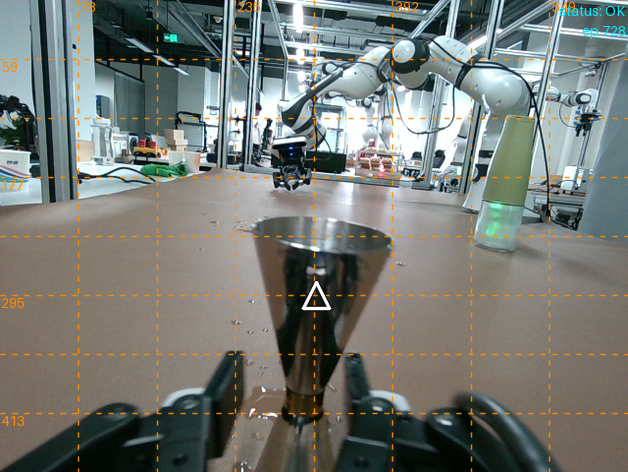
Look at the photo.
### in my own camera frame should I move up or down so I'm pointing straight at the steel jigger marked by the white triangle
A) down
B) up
B) up

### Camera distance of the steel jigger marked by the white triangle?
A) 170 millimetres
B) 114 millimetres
B) 114 millimetres

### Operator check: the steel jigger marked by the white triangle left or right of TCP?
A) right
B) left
A) right

